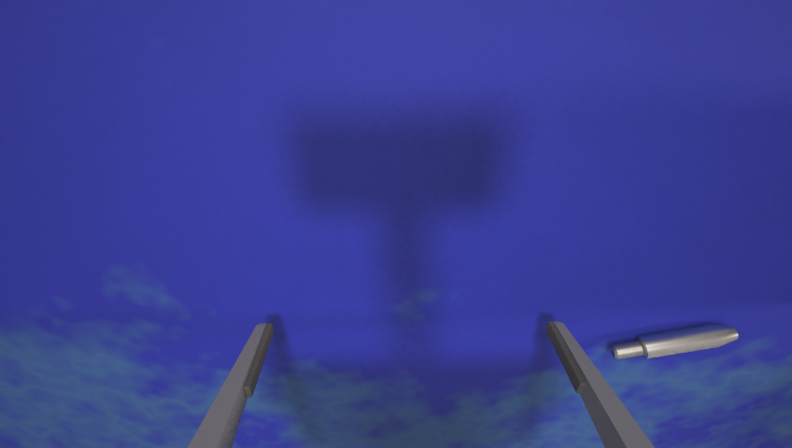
| required TCP move to reach the plug | Right: 10.2 cm, down: 1.2 cm, forward: 0.1 cm. |
| left-right and up-down from the tool axis to the spot at pixel 531,254 | Right: 4.0 cm, up: 2.6 cm. |
| the spot at pixel 7,14 left/right of gripper | Left. |
| the spot at pixel 409,147 separation from fingertips | 6.4 cm. |
| the spot at pixel 7,14 up/down offset (gripper frame) | Up: 9.6 cm. |
